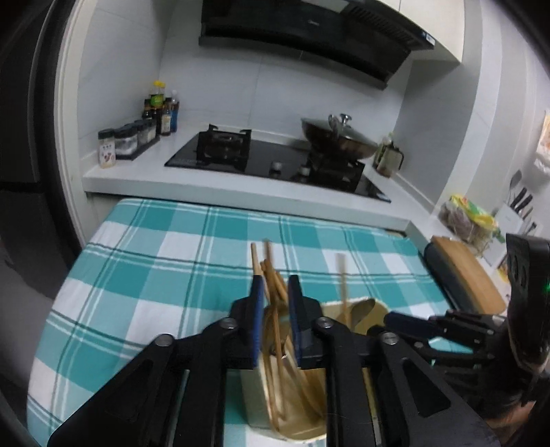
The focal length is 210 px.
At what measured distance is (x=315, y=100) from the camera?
0.870 meters

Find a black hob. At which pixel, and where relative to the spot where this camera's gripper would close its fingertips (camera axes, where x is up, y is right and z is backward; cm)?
[261,162], offset (25.2, -3.7, -54.9)

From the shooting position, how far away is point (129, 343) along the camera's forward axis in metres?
0.211

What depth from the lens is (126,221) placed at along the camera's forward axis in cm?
39.7

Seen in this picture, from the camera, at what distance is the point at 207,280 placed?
1.111 feet

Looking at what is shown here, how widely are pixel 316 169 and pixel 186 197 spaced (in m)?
0.465

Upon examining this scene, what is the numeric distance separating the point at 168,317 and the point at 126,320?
0.229ft

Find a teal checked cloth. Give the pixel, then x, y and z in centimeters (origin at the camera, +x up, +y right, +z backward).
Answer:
(155, 258), at (-5.6, -21.7, -34.5)

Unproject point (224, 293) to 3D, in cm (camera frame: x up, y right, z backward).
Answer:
(-10.6, -7.9, -32.7)

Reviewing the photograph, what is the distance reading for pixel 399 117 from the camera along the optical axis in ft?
2.949

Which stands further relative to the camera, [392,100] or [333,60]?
[392,100]

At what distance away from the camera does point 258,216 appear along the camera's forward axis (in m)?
0.510

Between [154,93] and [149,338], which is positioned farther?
[154,93]

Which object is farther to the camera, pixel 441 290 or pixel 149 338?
pixel 441 290

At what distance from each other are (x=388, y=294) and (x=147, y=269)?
0.479 metres

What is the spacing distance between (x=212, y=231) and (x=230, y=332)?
38.6 cm

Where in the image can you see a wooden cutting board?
[468, 272]

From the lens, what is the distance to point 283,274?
0.386 m

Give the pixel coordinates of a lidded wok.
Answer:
(339,138)

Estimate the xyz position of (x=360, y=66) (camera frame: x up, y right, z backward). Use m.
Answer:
(0.724, 0.391, -0.687)

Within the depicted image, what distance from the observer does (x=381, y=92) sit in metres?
0.838
